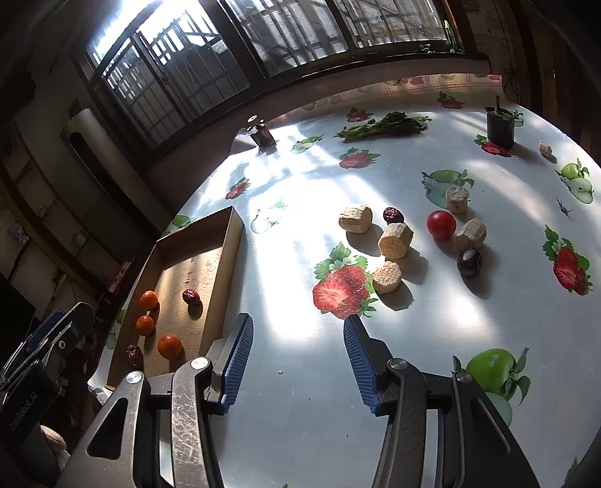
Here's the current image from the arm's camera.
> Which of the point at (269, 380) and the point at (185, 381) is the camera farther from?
Farther: the point at (269, 380)
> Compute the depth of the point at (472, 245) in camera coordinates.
16.7 centimeters or so.
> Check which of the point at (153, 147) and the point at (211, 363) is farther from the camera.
That's the point at (153, 147).
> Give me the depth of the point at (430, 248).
Looks like 20.6 centimeters.
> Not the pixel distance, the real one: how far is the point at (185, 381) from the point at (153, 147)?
Approximately 239.2 centimeters.
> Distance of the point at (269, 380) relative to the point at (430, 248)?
It's about 20.2 centimeters.
